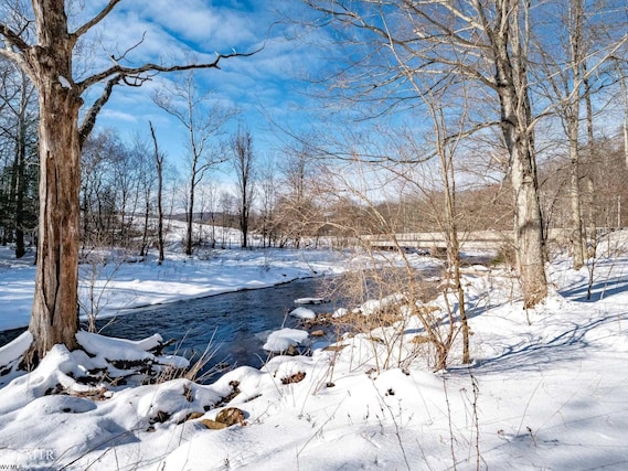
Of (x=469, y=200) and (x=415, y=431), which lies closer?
(x=415, y=431)

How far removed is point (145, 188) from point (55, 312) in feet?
95.3

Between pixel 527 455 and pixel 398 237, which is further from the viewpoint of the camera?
pixel 398 237

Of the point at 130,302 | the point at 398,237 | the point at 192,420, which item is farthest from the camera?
the point at 130,302

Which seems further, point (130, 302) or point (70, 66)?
point (130, 302)

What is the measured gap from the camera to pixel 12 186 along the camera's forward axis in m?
16.7

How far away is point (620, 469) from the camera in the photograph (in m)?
1.36

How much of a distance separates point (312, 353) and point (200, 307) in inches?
209

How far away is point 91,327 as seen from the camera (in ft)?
17.7

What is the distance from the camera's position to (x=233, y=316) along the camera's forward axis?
344 inches

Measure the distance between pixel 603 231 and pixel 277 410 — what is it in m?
9.34

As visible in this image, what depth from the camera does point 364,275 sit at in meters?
3.34

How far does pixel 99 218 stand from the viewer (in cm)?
2319

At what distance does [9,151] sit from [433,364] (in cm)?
2670

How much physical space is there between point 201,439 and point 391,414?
1.23 meters

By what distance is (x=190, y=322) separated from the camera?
8.02 metres

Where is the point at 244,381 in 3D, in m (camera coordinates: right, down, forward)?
(-0.84, 1.75, 3.86)

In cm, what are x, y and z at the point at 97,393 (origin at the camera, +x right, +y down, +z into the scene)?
(-239, 175, 353)

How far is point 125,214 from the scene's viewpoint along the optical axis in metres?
28.5

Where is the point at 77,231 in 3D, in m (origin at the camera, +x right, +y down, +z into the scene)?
(-3.09, -0.05, 4.18)

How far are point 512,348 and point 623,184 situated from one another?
12995 mm

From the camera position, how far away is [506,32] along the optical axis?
5.04m

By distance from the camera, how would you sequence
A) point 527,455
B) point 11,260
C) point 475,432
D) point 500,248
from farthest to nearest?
point 11,260 > point 500,248 > point 475,432 > point 527,455
